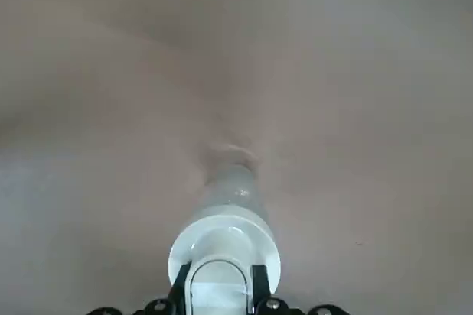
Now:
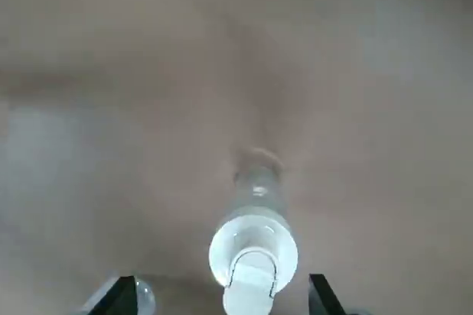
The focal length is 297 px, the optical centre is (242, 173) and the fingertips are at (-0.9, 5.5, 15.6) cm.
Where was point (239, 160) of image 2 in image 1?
[207, 162]
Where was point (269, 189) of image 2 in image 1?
[242, 189]
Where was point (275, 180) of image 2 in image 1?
[250, 176]
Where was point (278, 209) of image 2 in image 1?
[247, 205]
